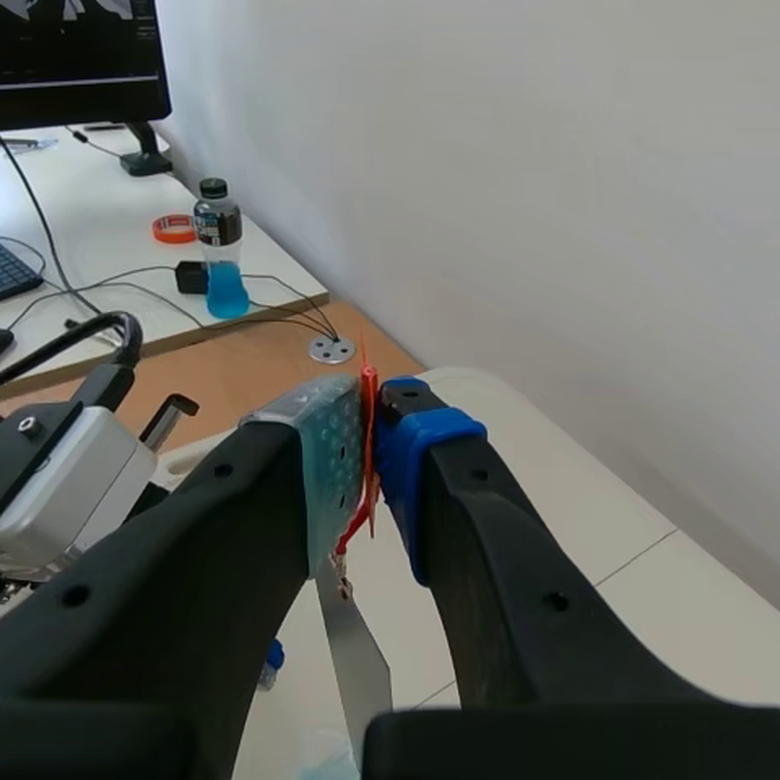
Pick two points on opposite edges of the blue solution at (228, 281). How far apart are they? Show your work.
Real size ~ 9.2 cm
Edge pixels: (228, 262), (228, 317)
Size in the image = 317 - 262 = 55 px
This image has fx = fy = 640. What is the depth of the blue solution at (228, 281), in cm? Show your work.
Depth = focal length * real size / size in the image = 640 * 9.2 / 55 = 107.1 cm
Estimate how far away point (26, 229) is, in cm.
121.0
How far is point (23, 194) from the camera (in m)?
1.324
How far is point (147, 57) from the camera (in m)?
1.208
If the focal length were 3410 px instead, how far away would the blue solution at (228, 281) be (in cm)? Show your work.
Depth = focal length * real size / size in the image = 3410 * 9.2 / 55 = 570.4 cm
